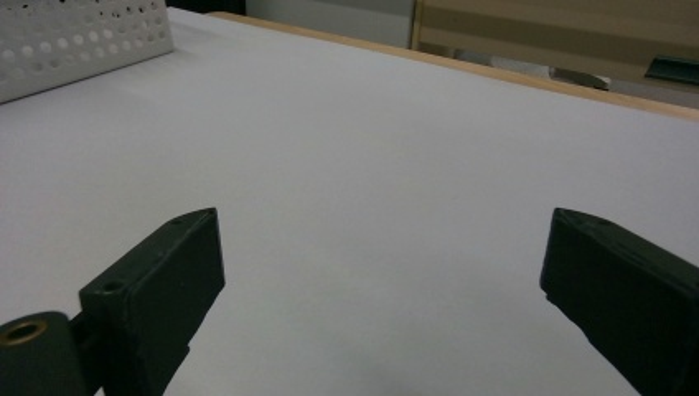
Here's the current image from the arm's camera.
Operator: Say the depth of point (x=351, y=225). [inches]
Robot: 8.4 in
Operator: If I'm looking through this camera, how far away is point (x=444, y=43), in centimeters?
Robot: 142.1 cm
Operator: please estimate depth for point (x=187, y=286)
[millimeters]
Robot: 76 mm
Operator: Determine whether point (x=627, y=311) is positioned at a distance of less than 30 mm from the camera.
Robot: no
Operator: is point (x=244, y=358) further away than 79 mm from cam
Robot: yes
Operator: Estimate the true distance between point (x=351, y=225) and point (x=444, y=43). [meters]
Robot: 1.413 m
